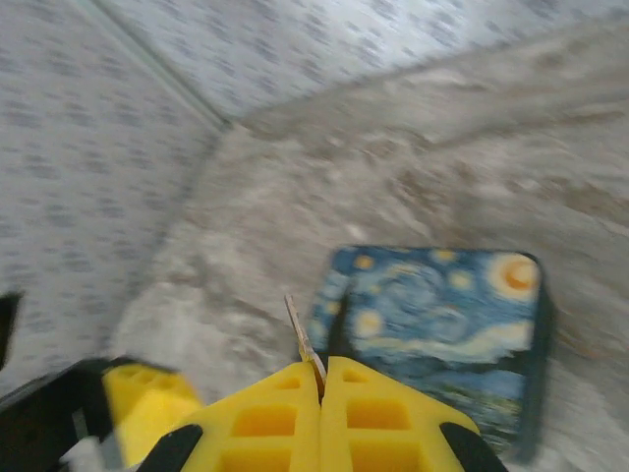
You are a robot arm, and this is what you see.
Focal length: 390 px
real distance the point at column 607, row 395 to the point at column 467, row 143 (cm): 27.4
closest to lens, the point at column 345, row 127 or the point at column 360, row 179: point at column 360, row 179
the point at column 607, row 395 camera range (cm): 25.1
camera depth of the point at column 235, row 320 (cm): 50.7
depth of the point at column 38, row 91 (cm): 64.3
the point at column 386, row 186 observed depth (cm): 46.5
measured distance the point at column 235, row 320 to the point at column 386, row 186 (cm): 26.0
